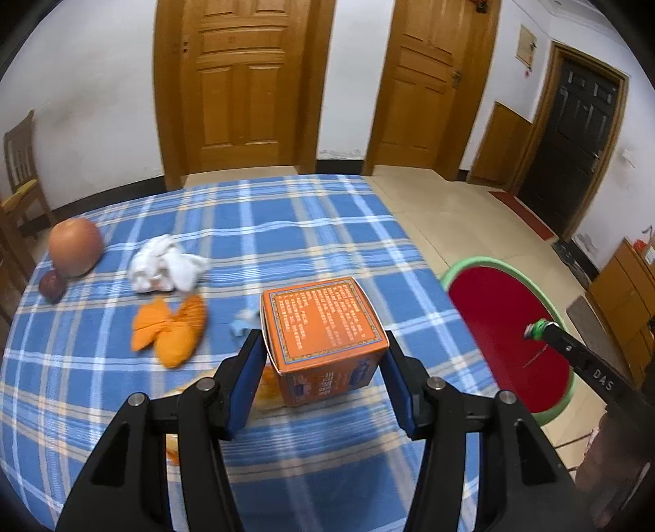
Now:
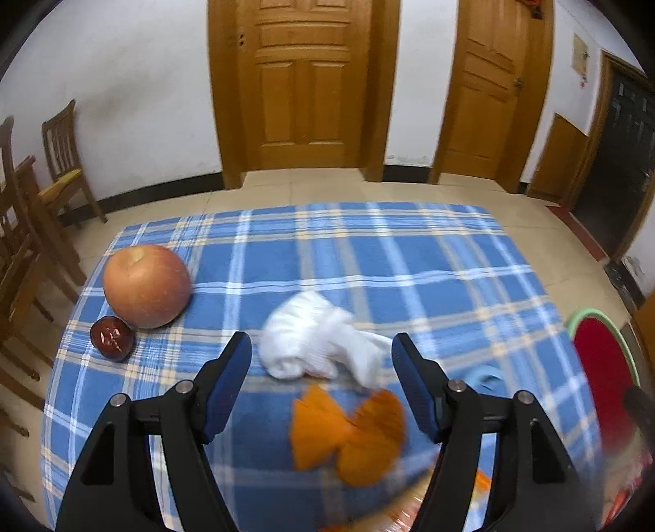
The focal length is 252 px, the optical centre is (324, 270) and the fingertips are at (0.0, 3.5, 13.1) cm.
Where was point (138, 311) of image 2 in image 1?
[69, 261]
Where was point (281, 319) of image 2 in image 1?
[139, 251]
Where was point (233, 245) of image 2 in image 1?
[136, 219]
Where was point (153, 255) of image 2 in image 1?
[78, 223]
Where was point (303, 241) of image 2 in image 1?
[182, 211]
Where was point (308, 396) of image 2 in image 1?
[152, 303]
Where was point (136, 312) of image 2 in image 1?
[67, 262]
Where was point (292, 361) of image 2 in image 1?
[141, 275]
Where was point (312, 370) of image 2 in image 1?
[157, 286]
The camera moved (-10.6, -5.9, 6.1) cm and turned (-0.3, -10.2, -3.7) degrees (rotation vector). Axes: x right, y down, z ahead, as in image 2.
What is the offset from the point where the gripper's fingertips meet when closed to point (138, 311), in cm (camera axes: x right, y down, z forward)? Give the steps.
In image 1: (69, 261)
Lens distortion: too large to triangulate
Depth ≈ 14.7 cm
Right of the camera ≈ -13.7 cm
Down from the camera ≈ 3.0 cm
From the fingertips = (right, down, depth) - fingertips = (-13.7, 3.0, 14.7) - (0.0, 3.5, 13.1) = (-13.7, -0.5, 1.6) cm
Between the fingers? no
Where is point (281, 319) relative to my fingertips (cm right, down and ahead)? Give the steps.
In image 1: (139, 251)
Lens distortion: too large to triangulate
Depth ≈ 15.3 cm
Right of the camera = (x - centre x) · depth / focal length = (281 - 324) · 15.3 / 252 = -2.6 cm
Down from the camera = (y - centre y) · depth / focal length = (319 - 270) · 15.3 / 252 = 3.0 cm
From the fingertips = (right, down, depth) - fingertips = (-2.6, 3.0, 15.3) - (0.0, 3.5, 13.1) = (-2.6, -0.5, 2.2) cm
Between the fingers? no
